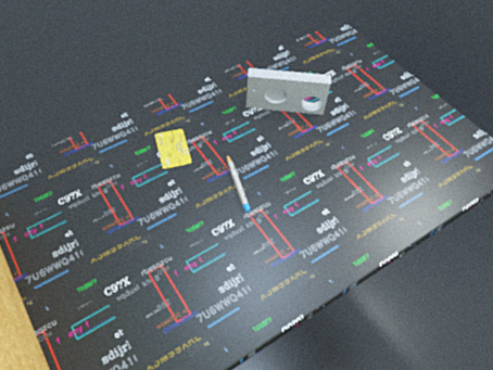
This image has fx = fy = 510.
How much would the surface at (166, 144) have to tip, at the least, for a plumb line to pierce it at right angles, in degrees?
0°
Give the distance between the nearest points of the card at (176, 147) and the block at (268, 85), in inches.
6 inches
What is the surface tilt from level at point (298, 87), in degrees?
90°
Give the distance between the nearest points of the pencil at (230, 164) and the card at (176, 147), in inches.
3 inches
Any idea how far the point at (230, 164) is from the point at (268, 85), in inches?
7 inches
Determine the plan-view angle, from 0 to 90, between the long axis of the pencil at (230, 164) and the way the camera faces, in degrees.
21°
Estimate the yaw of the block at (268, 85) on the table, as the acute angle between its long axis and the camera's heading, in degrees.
88°
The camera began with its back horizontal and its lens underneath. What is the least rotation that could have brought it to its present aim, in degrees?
35°
